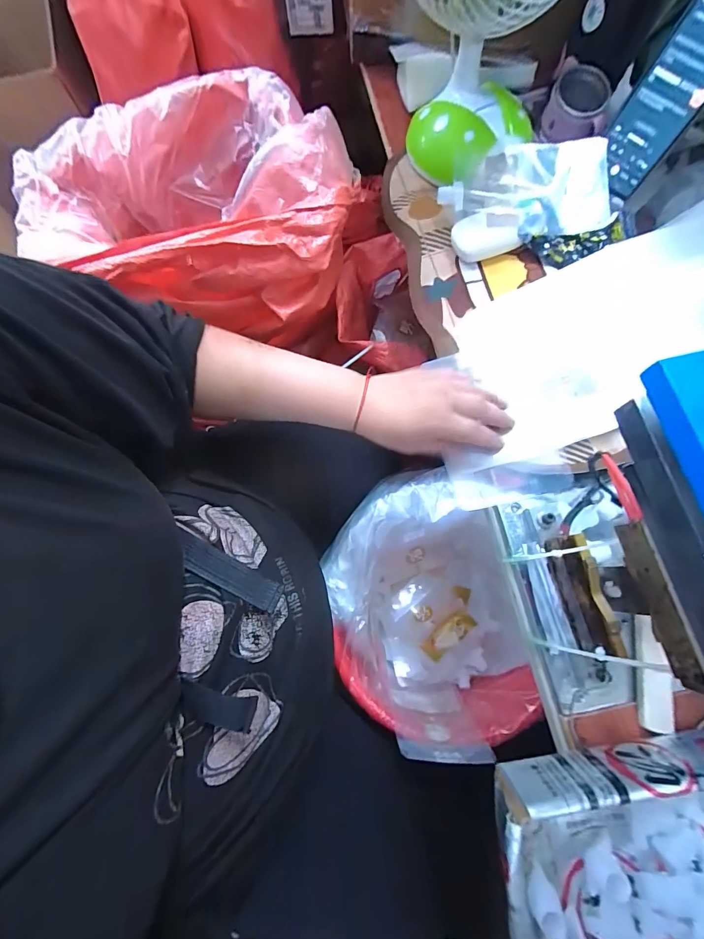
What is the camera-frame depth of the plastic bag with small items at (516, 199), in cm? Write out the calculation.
Edges: (437, 198), (607, 153)
Real size across the line of sight ≈ 21.6 cm
Size in pixels = √((607 − 437)² + (198 − 153)²) = 176 px
Focal length ≈ 370 px
Distance from the camera = focal length × real size ÷ size in pixels = 370 × 21.6 ÷ 176 = 45.4 cm
